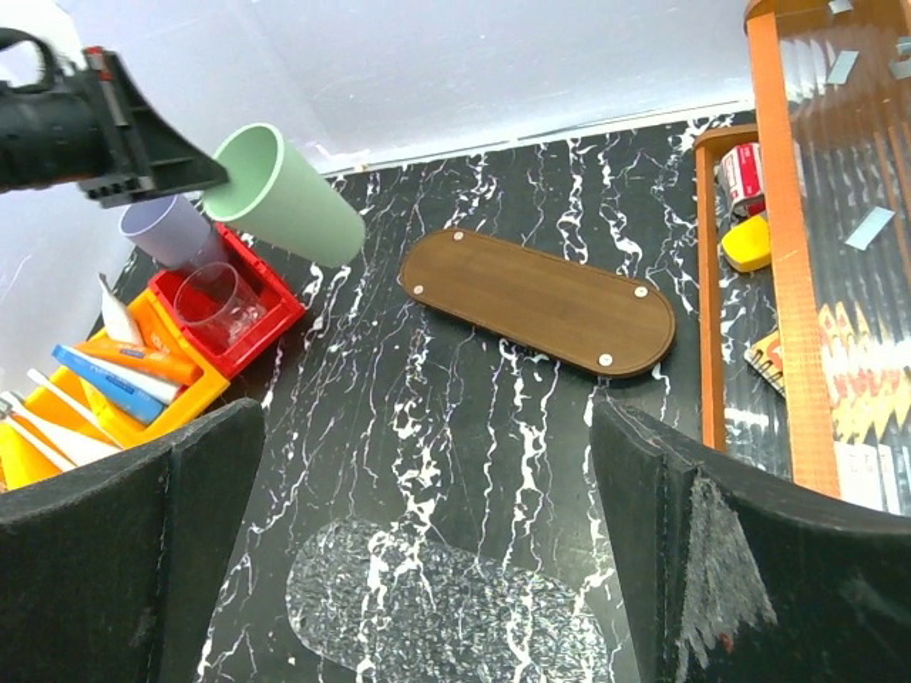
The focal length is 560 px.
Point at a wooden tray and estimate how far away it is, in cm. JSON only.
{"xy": [602, 320], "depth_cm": 51.2}
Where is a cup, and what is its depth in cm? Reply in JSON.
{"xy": [276, 199], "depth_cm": 42.9}
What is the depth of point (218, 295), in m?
0.69
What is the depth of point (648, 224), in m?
0.58
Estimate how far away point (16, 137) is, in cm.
33.5
